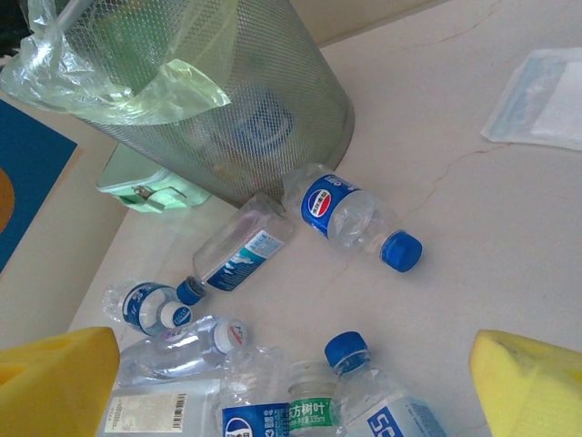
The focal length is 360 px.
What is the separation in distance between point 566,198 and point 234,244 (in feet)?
0.973

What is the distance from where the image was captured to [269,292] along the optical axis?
0.395 metres

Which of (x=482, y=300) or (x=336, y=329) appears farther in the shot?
(x=336, y=329)

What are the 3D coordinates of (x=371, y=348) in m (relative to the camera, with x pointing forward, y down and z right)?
(0.297, 0.108, 0.069)

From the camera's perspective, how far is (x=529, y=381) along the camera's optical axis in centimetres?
7.2

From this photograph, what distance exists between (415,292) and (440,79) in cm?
23.7

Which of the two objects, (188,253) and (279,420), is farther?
(188,253)

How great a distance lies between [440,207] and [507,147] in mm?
75

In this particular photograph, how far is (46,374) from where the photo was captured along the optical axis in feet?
0.228

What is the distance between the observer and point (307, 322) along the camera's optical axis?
0.347 m

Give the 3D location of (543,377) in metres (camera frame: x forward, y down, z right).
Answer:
(0.069, 0.031, 0.049)

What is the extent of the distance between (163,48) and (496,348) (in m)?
0.274

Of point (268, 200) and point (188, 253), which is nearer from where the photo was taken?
point (268, 200)

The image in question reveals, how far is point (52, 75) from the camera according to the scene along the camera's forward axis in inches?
9.43

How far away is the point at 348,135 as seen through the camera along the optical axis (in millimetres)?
422

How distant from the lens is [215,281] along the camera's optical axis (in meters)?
0.399

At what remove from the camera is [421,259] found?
1.006 feet
